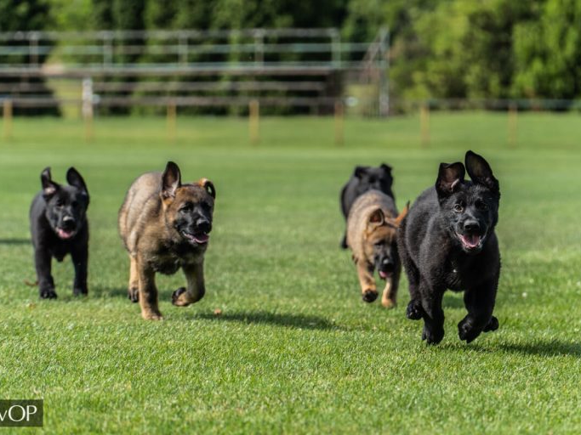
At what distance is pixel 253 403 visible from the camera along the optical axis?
5930 mm

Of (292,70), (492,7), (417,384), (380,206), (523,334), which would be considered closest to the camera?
(417,384)

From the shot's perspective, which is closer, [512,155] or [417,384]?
[417,384]

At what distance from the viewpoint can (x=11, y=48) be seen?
55.4 meters

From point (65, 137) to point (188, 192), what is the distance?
46.3m

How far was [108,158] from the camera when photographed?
3987 cm

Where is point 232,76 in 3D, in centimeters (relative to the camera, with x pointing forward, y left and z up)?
(6151, 321, 780)

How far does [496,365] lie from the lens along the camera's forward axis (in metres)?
7.08

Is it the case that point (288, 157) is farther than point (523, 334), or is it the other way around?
point (288, 157)

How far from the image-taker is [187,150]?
46.0m

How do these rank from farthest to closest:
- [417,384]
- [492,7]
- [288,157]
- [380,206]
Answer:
[492,7] → [288,157] → [380,206] → [417,384]

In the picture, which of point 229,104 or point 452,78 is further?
point 452,78

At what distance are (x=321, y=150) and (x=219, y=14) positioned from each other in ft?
63.3

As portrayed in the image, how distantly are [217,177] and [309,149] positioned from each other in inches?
736

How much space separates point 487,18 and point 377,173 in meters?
63.6

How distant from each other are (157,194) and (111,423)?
3743 millimetres

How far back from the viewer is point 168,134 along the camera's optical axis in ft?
176

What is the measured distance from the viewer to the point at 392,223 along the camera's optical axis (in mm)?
10473

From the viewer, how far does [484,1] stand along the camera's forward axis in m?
73.7

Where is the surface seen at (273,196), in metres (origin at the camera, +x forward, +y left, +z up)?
(23.97, 0.37, 0.45)

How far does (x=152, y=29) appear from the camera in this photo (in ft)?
210

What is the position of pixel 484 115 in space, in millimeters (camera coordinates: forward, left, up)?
(56279, -9843, 5159)

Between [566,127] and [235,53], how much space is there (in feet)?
63.1
